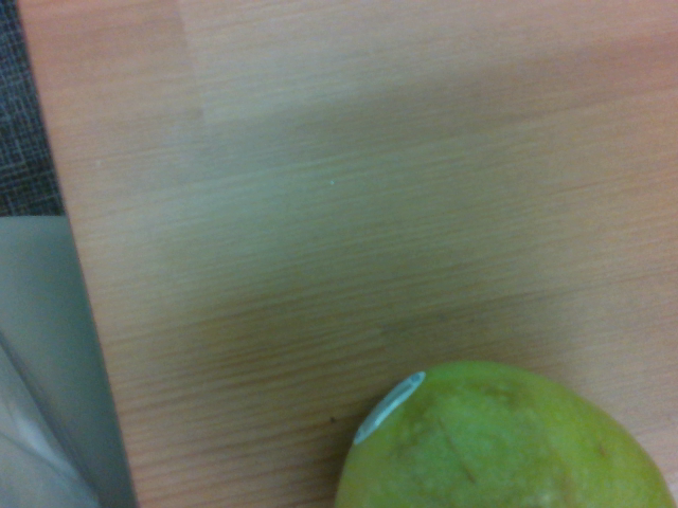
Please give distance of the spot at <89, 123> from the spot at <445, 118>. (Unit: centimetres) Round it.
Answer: Just about 7 centimetres.
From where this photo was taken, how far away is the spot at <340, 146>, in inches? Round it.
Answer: I'd estimate 5 inches.
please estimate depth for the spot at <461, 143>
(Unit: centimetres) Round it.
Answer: It's about 13 centimetres away.
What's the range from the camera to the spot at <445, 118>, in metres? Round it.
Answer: It's 0.13 metres away.
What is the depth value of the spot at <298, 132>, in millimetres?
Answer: Approximately 128 millimetres.
